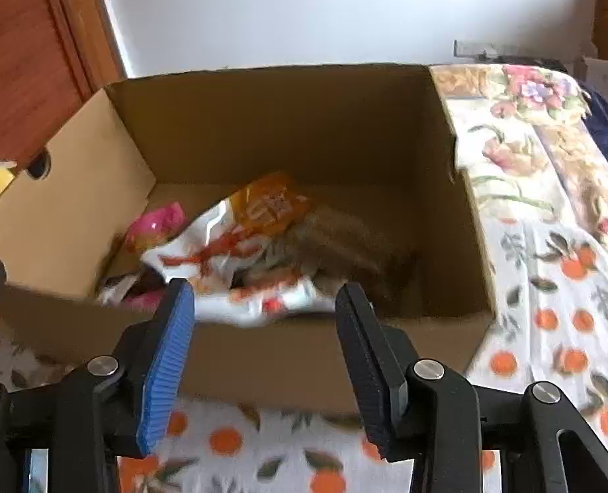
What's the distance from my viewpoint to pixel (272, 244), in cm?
about 31.7 cm
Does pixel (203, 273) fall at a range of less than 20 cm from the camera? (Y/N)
N
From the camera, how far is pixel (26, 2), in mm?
about 721 mm
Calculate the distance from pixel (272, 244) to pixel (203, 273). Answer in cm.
about 5.9 cm
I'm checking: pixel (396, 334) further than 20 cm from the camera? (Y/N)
N
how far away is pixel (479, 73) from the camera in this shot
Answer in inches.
about 40.2 in
